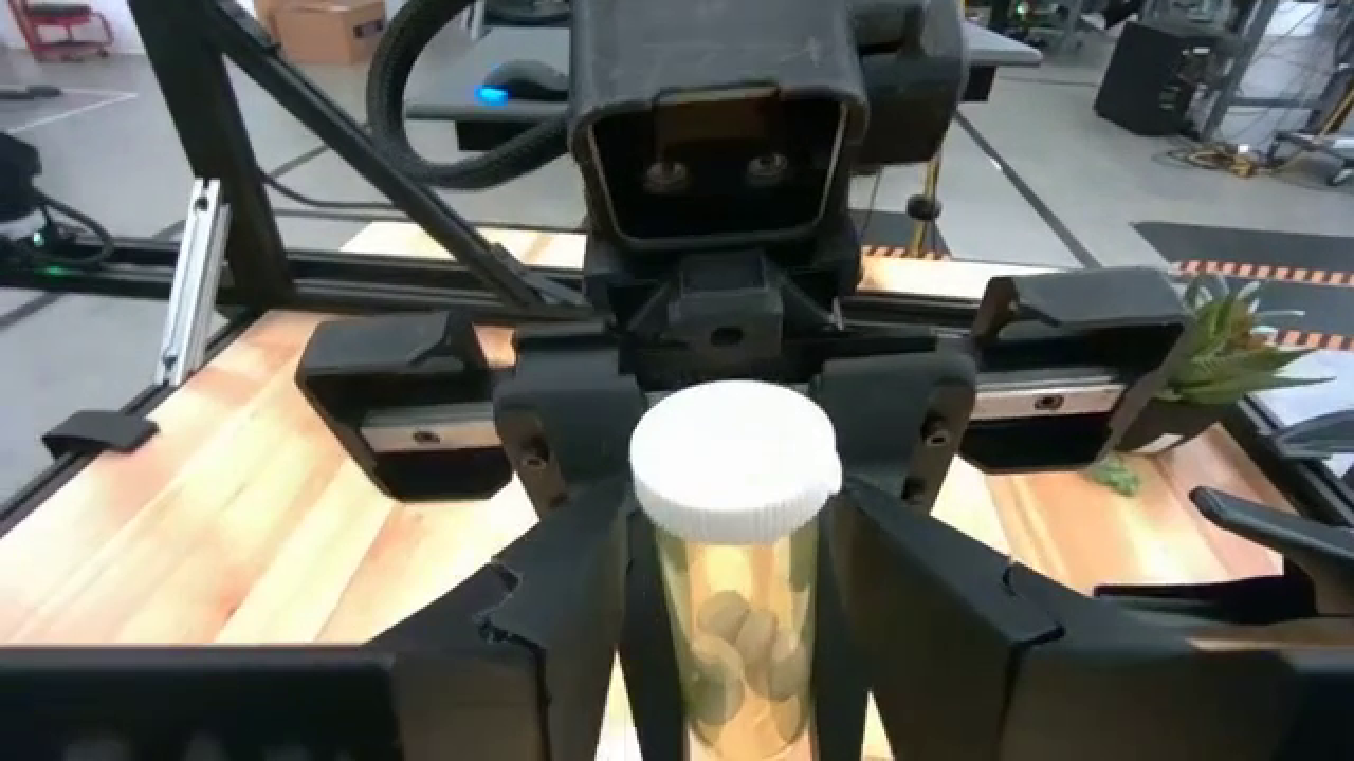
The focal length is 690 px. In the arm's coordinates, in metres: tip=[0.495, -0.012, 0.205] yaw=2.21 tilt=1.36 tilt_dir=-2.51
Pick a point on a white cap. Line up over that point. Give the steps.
White cap: at (735, 463)
Where the gripper would land: (739, 501)
Error right in the picture ≈ -0.004 m
Error up in the picture ≈ -0.019 m, after correcting for the viewing angle (in raw pixels, the point is above the landing spot)
Picture right, in the arm's axes = (cos(yaw), sin(yaw)) = (cos(2.21), sin(2.21)) = (-0.597, 0.803)
Picture up, in the arm's axes = (-sin(yaw), cos(yaw)) = (-0.803, -0.597)
Move = error right × picture right + error up × picture up = -0.004 × (-0.597, 0.803) + (-0.019) × (-0.803, -0.597) = (0.018, 0.008) m
Target = tip + move = (0.495, -0.012) + (0.018, 0.008) = (0.513, -0.004) m
Distance to move = √(0.018² + 0.008²) = 0.01970 m
Lined up before moving (within 0.02 m)? 0.01970 < 0.02, so yes
